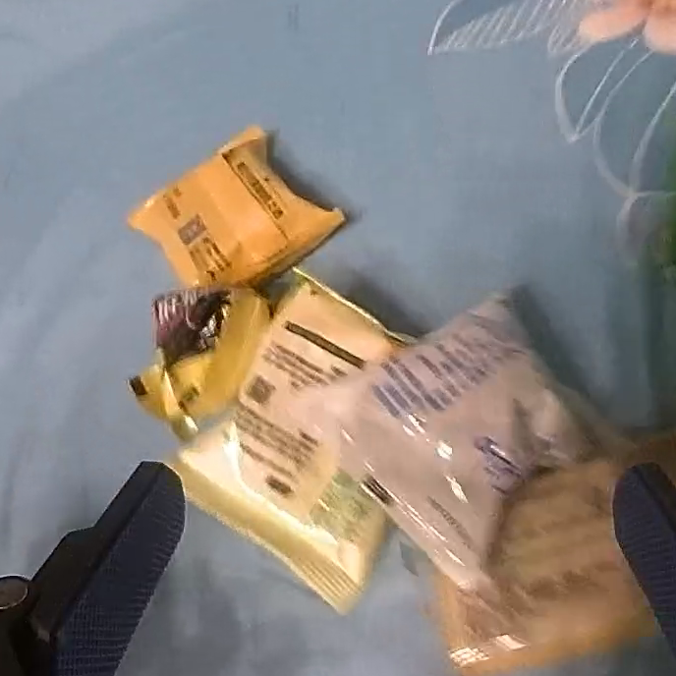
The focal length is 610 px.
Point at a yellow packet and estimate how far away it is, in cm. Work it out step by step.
Pixel: (231, 222)
Opposite edges: (174, 269), (283, 180)
Apparent size = √((283 − 174)² + (269 − 180)²) = 141 px
Physical size ≈ 6.2 cm
Depth = focal length × physical size / apparent size = 610 × 6.2 / 141 = 26.8 cm
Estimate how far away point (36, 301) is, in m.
0.315
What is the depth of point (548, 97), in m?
0.270
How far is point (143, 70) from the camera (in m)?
0.405
